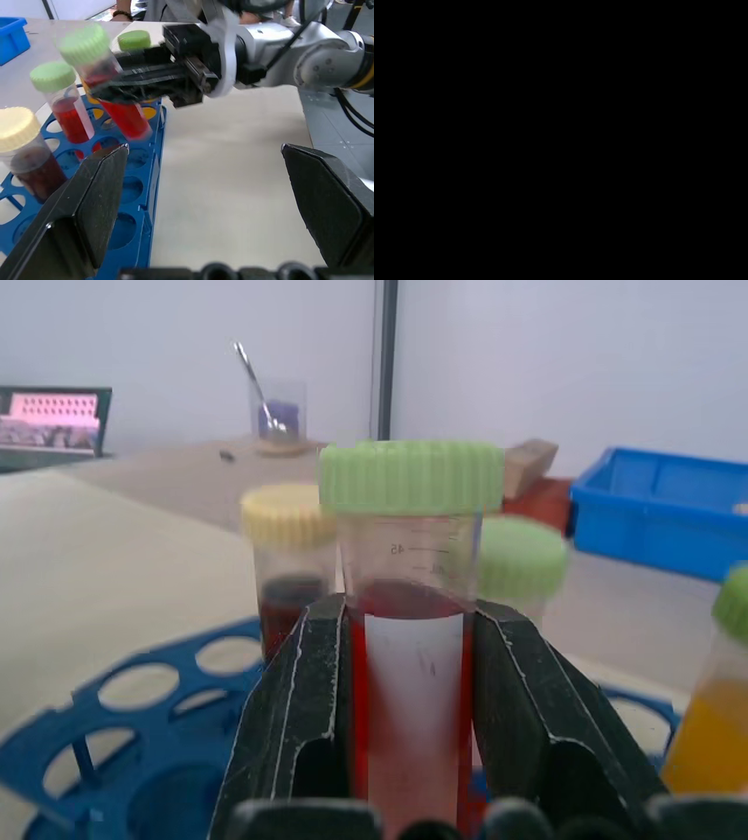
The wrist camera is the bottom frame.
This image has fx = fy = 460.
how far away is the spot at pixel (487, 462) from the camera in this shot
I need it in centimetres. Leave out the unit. 7.1
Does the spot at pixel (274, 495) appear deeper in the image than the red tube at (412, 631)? yes
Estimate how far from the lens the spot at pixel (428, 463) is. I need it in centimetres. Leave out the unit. 6.8
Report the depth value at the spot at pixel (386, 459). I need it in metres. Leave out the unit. 0.069
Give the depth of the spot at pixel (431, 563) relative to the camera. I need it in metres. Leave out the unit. 0.073
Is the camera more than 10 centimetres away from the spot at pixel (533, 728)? no
